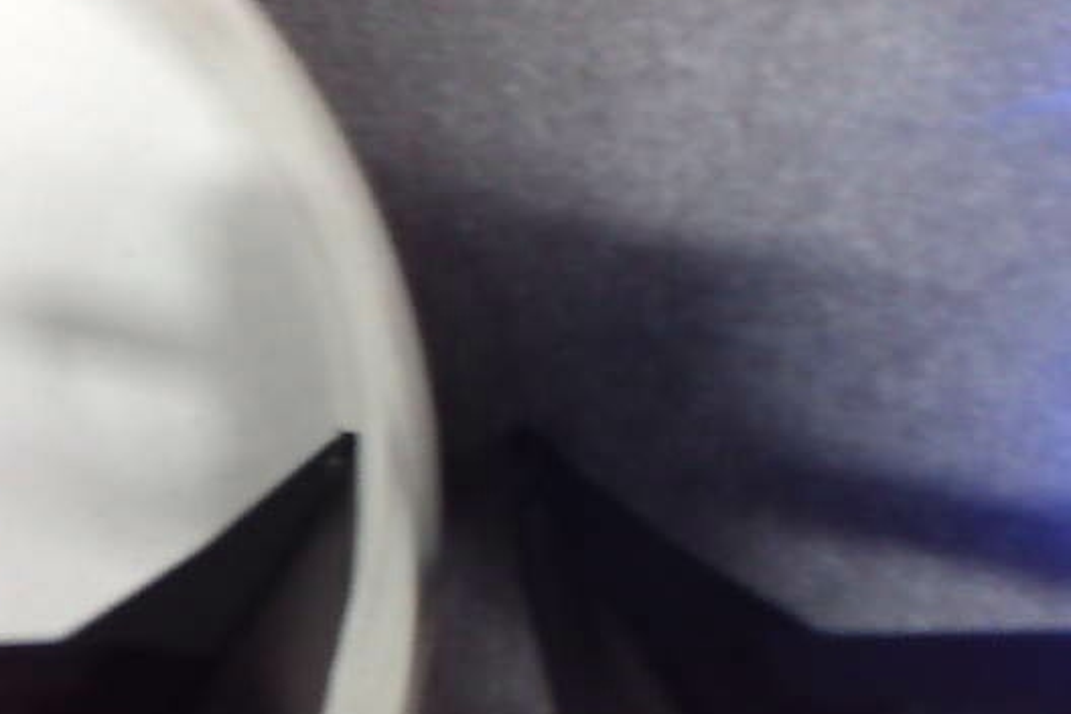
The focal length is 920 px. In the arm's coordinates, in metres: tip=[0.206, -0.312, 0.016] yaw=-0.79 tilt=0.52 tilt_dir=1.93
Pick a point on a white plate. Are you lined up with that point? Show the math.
White plate: at (90, 293)
Going straight down, the gripper lands at: (436, 461)
Gap right in the picture ≈ -0.060 m
Gap up in the picture ≈ 0.022 m
Picture right, in the arm's axes = (cos(yaw), sin(yaw)) = (cos(-0.79), sin(-0.79)) = (0.704, -0.710)
Picture up, in the arm's axes = (-sin(yaw), cos(yaw)) = (0.710, 0.704)
Move = gap right * picture right + gap up * picture up = -0.060 * (0.704, -0.710) + 0.022 * (0.710, 0.704) = (-0.027, 0.058) m
Goal = tip + move = (0.206, -0.312) + (-0.027, 0.058) = (0.179, -0.254) m
Distance to move = sqrt((-0.027)^2 + 0.058^2) = 0.064 m
Lined up (within 0.02 m)? 0.064 >= 0.02, so no
